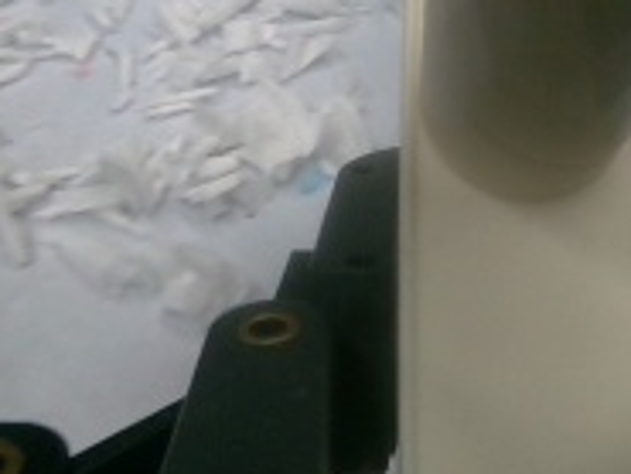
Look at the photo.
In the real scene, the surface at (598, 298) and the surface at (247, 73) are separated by 21.9 centimetres, point to point.
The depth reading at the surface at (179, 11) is 29.3 centimetres.
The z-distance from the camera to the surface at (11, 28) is 28.6 centimetres.
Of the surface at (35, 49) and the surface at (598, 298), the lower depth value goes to the surface at (598, 298).
